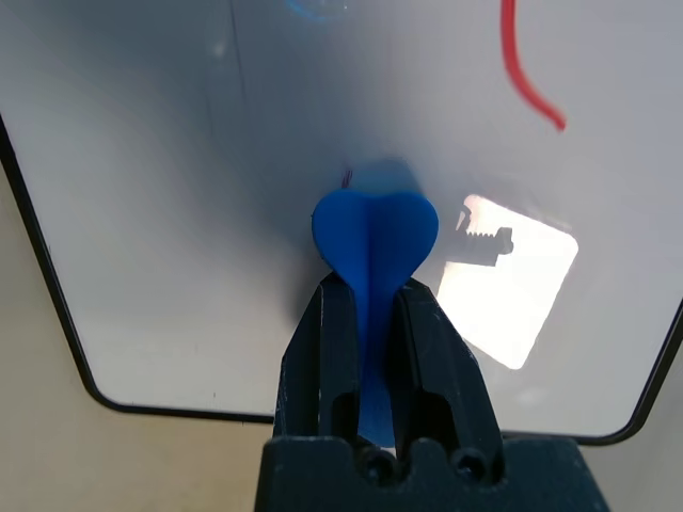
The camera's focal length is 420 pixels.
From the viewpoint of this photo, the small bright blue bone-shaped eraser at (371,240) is 0.107m away.
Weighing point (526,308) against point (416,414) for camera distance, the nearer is point (416,414).
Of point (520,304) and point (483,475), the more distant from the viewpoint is point (520,304).
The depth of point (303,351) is 0.088m.
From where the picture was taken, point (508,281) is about 0.135m away.
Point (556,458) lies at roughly 0.062m from the camera.
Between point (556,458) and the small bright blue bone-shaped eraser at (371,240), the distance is 0.061m.
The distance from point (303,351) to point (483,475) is 0.041m.
